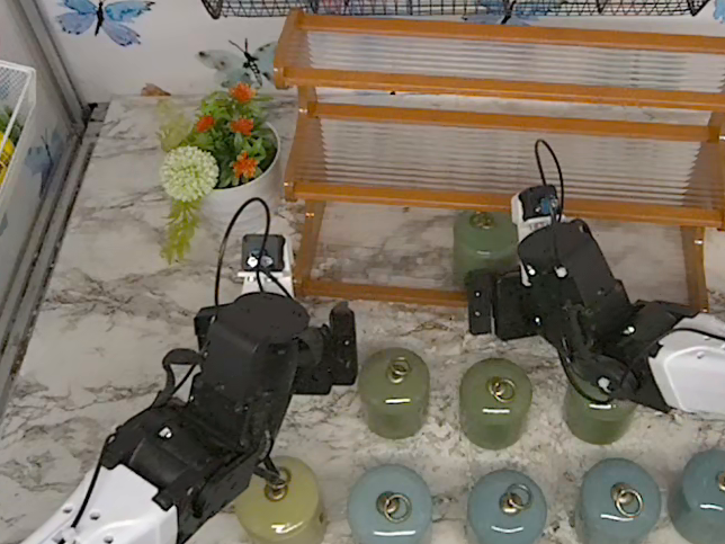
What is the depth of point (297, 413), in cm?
94.2
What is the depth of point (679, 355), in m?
0.624
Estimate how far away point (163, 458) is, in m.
0.564
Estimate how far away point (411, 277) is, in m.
1.056
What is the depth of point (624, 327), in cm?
69.2
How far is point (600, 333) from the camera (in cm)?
70.2
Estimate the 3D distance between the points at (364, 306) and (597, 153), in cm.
40.1
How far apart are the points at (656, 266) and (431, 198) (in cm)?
33.6
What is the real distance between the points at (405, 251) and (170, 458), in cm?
54.0
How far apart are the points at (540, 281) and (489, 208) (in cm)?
24.5
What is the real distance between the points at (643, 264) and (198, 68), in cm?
67.3
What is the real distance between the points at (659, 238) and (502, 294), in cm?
35.4
